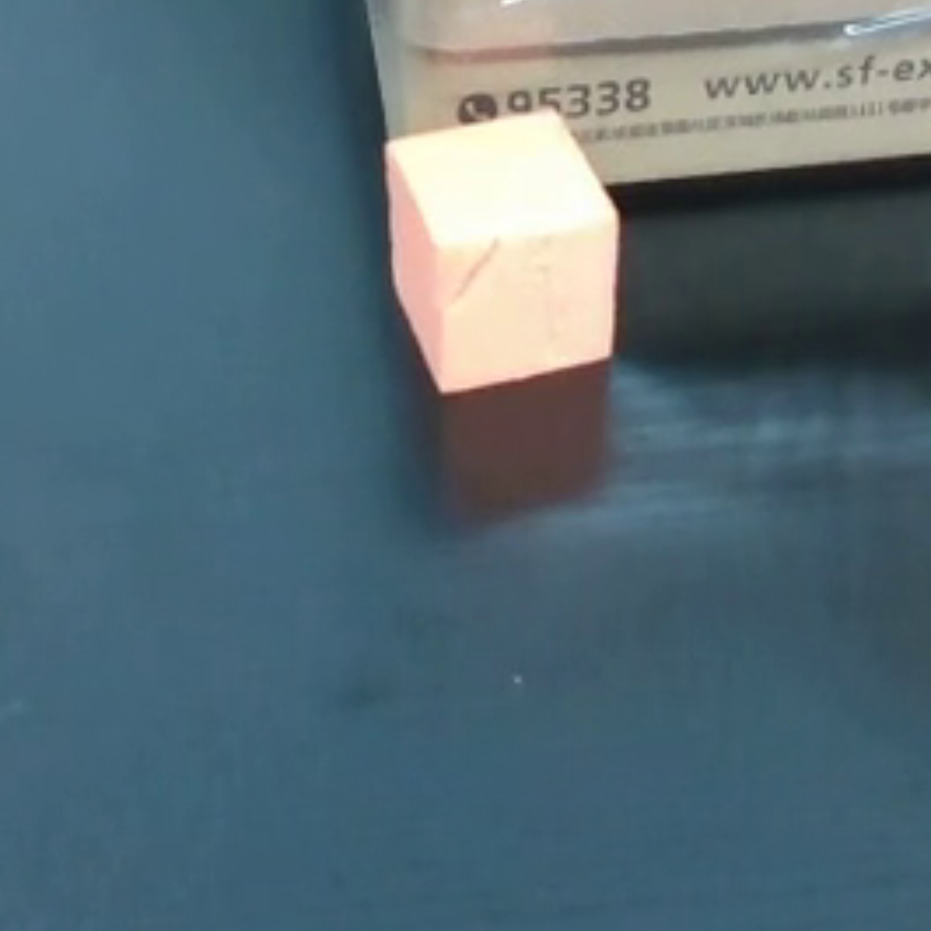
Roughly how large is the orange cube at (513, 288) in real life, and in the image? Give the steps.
True size ≈ 5.0 cm
Edge pixels: (481, 125), (531, 379)
Size in the image = √((531 − 481)² + (379 − 125)²) = 259 px
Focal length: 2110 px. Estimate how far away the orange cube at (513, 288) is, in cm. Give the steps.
Depth = focal length × true size / size in the image = 2110 × 5.0 / 259 = 40.7 cm
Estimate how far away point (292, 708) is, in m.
0.347
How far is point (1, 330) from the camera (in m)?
0.424
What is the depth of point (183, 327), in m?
0.422
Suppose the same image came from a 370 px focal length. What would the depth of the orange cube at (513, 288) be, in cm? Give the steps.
Depth = focal length × true size / size in the image = 370 × 5.0 / 259 = 7.1 cm
